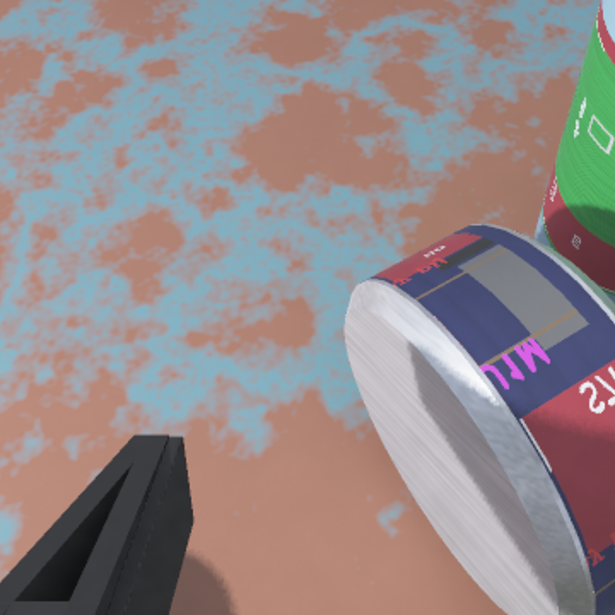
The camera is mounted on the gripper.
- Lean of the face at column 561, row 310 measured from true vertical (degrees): 90°
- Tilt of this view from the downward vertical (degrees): 31°
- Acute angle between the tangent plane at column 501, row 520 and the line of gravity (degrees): 0°
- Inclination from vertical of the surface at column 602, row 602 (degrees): 20°
